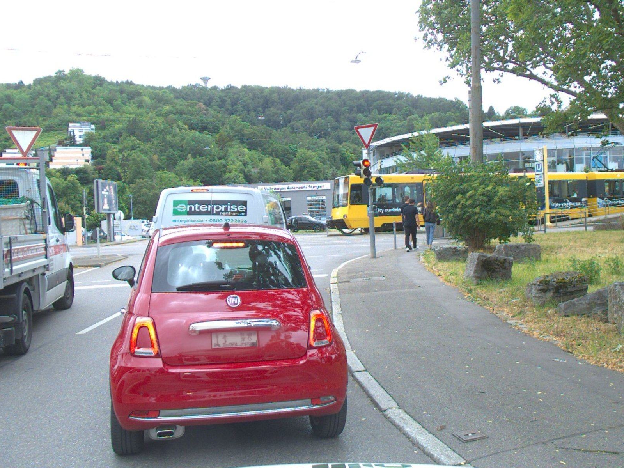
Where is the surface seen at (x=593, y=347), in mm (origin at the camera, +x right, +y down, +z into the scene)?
(2944, 1125, 6503)

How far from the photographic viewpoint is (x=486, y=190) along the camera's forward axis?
17.7 metres

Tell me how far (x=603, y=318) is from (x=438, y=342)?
2246 mm

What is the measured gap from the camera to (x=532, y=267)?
12955 millimetres

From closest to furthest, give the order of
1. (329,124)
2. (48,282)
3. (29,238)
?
(29,238) → (48,282) → (329,124)

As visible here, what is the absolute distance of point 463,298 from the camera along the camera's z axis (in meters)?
10.2

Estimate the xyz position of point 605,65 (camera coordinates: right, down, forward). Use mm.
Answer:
(2859, -1563, 6039)

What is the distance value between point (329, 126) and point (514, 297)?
32.1 metres

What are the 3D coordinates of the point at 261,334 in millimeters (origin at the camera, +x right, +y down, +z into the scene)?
(-328, 625, 4136)

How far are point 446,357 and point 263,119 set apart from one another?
42.7 m

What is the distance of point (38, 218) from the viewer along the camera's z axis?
8858 mm

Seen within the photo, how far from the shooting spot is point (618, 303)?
24.0 ft

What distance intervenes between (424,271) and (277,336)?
10541 mm

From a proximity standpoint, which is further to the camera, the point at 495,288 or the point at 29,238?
the point at 495,288

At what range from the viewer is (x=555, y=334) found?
7.35 metres

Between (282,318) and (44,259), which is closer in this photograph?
(282,318)

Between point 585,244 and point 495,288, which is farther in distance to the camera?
point 585,244

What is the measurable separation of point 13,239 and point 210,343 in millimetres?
3743

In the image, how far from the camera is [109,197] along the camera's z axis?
191 ft

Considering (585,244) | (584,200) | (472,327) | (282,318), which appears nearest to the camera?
(282,318)

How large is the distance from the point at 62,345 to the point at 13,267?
1823 millimetres

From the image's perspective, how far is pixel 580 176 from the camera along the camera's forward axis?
42.9 m

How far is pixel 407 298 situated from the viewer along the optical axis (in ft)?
34.1
